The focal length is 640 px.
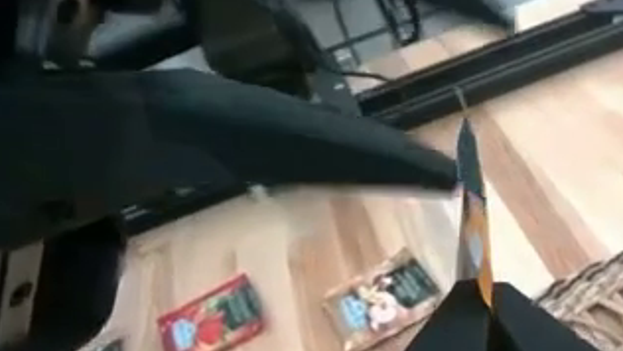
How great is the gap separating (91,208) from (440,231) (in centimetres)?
38.6

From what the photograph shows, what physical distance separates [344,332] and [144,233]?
0.886 feet

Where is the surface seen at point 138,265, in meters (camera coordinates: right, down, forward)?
(-0.148, 0.080, 0.595)

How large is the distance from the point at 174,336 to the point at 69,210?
0.391m

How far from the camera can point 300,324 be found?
0.460 metres

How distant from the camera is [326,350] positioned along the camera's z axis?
1.418ft

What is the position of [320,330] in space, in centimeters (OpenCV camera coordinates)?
(0.7, 10.8, 44.8)

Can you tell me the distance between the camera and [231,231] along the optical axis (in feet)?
1.920

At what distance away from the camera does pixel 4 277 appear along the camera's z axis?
0.140 m

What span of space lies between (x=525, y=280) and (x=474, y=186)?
12.98 inches

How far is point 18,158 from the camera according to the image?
0.392 feet

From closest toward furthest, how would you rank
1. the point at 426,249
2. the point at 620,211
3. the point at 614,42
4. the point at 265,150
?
1. the point at 265,150
2. the point at 620,211
3. the point at 426,249
4. the point at 614,42

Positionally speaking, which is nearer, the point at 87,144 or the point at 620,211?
the point at 87,144

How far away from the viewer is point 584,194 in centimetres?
45.6

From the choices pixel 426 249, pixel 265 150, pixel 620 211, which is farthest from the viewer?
pixel 426 249

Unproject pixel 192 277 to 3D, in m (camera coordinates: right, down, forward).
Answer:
(-0.096, 0.084, 0.552)

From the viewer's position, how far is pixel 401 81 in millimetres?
657

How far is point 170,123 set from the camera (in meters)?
0.117

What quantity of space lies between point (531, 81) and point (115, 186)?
552mm

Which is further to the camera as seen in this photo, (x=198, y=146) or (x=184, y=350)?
(x=184, y=350)

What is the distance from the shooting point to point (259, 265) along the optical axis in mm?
531

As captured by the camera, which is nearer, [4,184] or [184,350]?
[4,184]
